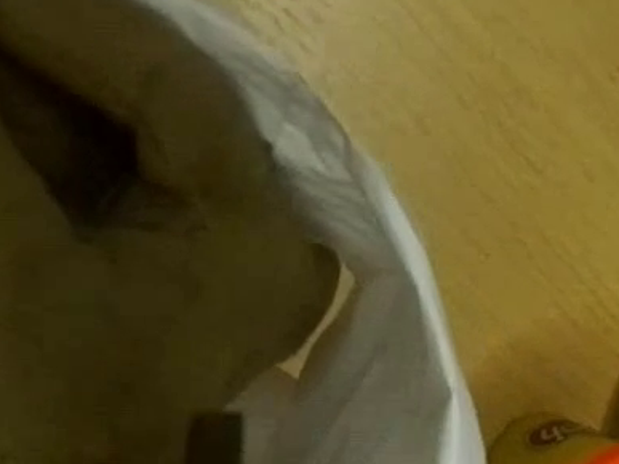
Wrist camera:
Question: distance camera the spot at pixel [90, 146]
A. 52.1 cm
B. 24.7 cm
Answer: B. 24.7 cm

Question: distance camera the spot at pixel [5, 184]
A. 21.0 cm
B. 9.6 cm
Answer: A. 21.0 cm

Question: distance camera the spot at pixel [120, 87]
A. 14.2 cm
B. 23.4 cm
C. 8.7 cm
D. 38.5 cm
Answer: B. 23.4 cm

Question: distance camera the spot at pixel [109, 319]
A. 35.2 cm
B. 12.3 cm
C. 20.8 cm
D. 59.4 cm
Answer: C. 20.8 cm

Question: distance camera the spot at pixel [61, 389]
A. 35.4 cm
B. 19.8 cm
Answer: B. 19.8 cm

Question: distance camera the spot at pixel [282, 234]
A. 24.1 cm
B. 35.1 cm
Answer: A. 24.1 cm

